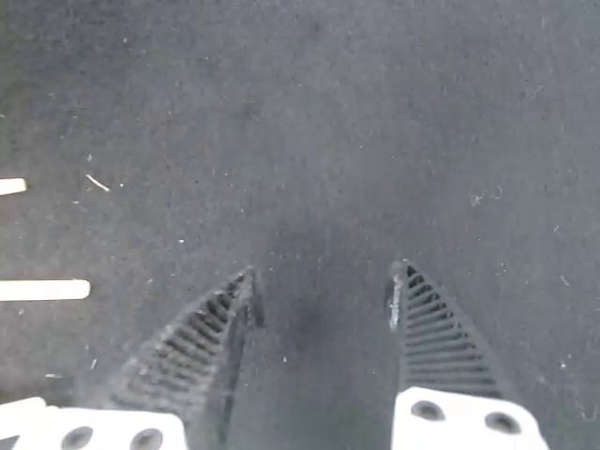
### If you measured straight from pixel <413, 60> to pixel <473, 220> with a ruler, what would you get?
6.4 cm

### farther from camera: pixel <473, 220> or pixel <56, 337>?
pixel <473, 220>

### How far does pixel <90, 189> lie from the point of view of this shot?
14.0 cm

